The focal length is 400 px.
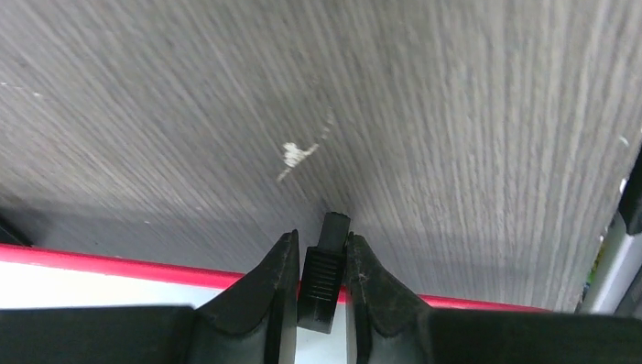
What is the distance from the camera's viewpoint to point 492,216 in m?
0.143

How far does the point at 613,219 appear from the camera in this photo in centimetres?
14.2

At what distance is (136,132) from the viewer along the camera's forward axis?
129 millimetres

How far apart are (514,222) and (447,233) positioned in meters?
0.025

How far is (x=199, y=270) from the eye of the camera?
0.152 meters

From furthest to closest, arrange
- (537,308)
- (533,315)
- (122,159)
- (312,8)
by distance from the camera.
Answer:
(537,308) → (122,159) → (312,8) → (533,315)

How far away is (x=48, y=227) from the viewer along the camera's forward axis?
186 mm

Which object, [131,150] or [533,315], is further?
[131,150]

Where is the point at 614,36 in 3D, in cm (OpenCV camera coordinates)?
(6.5, -3.3, 8.7)

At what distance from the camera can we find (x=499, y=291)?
0.616 feet

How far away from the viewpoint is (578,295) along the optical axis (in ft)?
0.602

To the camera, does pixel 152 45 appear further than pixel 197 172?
No

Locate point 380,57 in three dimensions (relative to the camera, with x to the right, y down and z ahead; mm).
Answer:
(15, -31, 98)

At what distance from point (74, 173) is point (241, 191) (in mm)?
64

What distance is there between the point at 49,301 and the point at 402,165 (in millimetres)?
146

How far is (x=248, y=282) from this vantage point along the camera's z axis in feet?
0.302

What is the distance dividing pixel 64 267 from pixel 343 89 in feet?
0.428

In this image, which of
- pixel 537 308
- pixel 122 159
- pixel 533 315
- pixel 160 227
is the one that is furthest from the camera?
pixel 537 308

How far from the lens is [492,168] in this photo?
124 millimetres

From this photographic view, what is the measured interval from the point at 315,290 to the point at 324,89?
6.7cm

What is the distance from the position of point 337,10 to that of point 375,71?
0.061ft

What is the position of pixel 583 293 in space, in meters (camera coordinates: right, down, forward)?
(0.124, 0.053, 0.182)

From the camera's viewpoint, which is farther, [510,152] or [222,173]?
[222,173]
